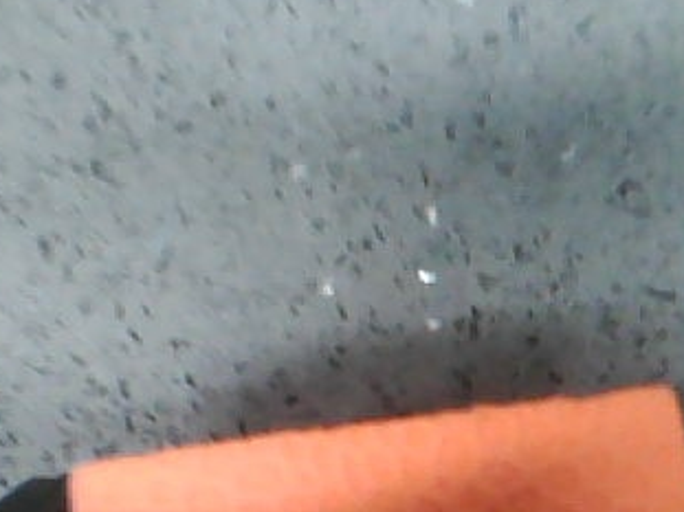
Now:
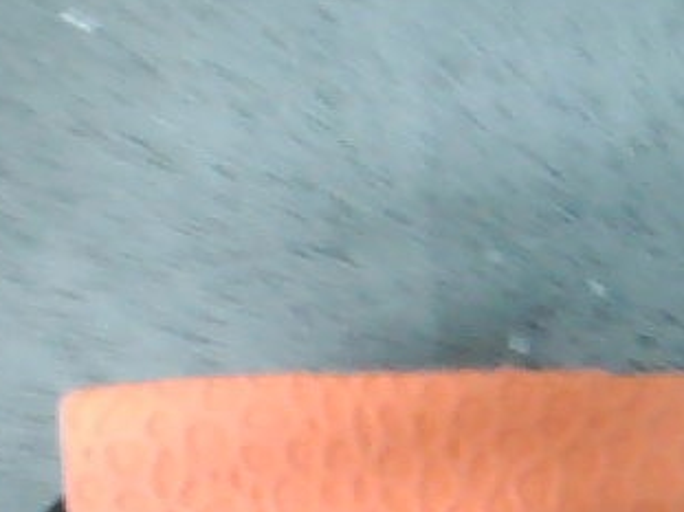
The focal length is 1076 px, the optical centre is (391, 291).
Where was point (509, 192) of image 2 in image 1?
[321, 92]
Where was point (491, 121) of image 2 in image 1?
[301, 2]
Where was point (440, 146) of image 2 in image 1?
[235, 32]
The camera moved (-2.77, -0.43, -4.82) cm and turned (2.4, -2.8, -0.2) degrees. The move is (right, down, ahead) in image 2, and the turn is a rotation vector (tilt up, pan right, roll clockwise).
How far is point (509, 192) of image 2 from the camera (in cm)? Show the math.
Same point in image 1: (321, 92)
Lens distortion: small
Corrected for the turn = (321, 92) rotated by (-2.4, 2.8, 0.2) degrees = (375, 138)
Shift in x = 375 - 509 = -134 px
Pixels from centre = 375 - 391 = -16 px
Depth = (focal length * move right - pixels from centre * move ahead) / shift = (1076 * (-2.77) - (-16) * (-4.82)) / (-134) = (-2980.52 - 77.12) / (-134) = -3057.64 / (-134) = 22.8 cm
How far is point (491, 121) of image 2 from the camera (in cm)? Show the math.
Same point in image 1: (301, 2)
Lens distortion: small
Corrected for the turn = (301, 2) rotated by (-2.4, 2.8, 0.2) degrees = (355, 50)
Shift in x = 355 - 491 = -136 px
Pixels from centre = 355 - 391 = -36 px
Depth = (focal length * move right - pixels from centre * move ahead) / shift = (1076 * (-2.77) - (-36) * (-4.82)) / (-136) = (-2980.52 - 173.52) / (-136) = -3154.04 / (-136) = 23.2 cm
